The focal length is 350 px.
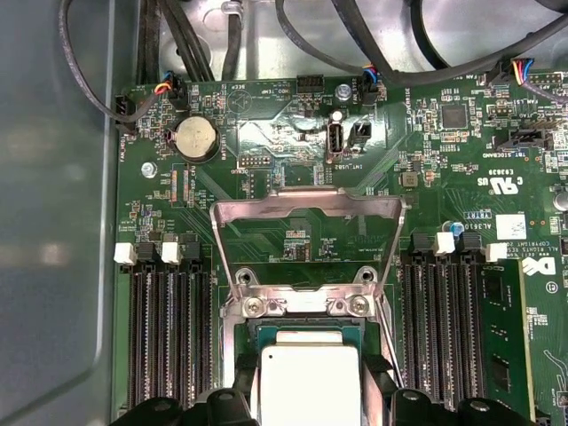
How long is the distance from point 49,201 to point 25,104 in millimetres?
34

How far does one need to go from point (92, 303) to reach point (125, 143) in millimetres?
77

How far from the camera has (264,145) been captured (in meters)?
0.17

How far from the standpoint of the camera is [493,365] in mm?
142

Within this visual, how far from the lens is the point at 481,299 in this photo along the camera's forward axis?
0.495 feet

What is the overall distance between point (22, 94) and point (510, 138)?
0.645 ft

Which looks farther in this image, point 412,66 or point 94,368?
point 412,66

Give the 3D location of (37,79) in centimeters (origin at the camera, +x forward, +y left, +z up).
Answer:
(12.2, 8.7, 4.9)

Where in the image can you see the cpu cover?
(306, 207)

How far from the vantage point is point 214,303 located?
16.2cm

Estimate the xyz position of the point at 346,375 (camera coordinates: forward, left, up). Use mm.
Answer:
(140, -25, -63)

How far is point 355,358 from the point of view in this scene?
5.57 inches

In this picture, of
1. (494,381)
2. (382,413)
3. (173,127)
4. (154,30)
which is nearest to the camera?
(382,413)

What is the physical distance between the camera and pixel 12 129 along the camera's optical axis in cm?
11.1

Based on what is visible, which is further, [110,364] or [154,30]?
[154,30]

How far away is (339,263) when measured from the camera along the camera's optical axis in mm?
162

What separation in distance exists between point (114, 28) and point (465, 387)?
0.23 metres

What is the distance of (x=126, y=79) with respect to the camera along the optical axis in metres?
0.18
